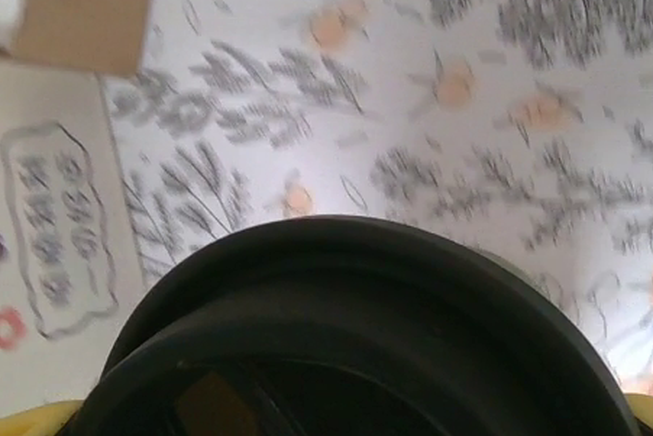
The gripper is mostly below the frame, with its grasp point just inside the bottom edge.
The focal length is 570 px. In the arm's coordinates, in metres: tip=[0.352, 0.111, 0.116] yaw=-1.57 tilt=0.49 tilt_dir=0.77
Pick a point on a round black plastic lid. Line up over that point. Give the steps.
Round black plastic lid: pixel (368, 370)
Going straight down, the gripper lands at: (350, 425)
Error right in the image: about 0.011 m
Error up in the image: about 0.019 m
Image right, in the arm's axes = (cos(yaw), sin(yaw)) = (cos(-1.57), sin(-1.57)) = (0.001, -1.000)
Image up, in the arm's axes = (-sin(yaw), cos(yaw)) = (1.000, 0.001)
Move = error right * image right + error up * image up = 0.011 * (0.001, -1.000) + 0.019 * (1.000, 0.001) = (0.019, -0.011) m
Goal = tip + move = (0.352, 0.111) + (0.019, -0.011) = (0.371, 0.100) m
Length of the move = sqrt(0.019^2 + (-0.011)^2) = 0.022 m
Lined up to begin with (within 0.02 m)? 0.022 >= 0.02, so no
